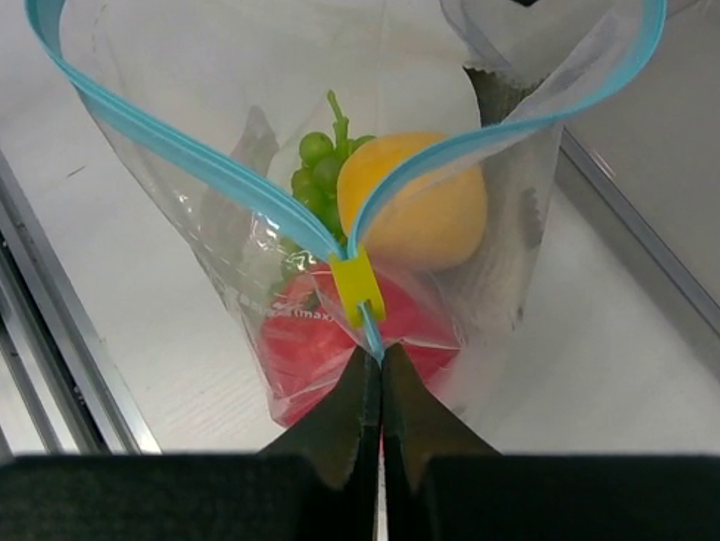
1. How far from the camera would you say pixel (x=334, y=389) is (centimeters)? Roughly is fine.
11 centimeters.
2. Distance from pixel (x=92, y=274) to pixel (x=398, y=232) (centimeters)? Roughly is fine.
28 centimeters.
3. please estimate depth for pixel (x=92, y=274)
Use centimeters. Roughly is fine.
42 centimeters.
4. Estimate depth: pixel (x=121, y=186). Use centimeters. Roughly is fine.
45 centimeters.
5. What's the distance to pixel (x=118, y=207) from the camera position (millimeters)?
442 millimeters.
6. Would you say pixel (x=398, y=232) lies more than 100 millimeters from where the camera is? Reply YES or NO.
YES.
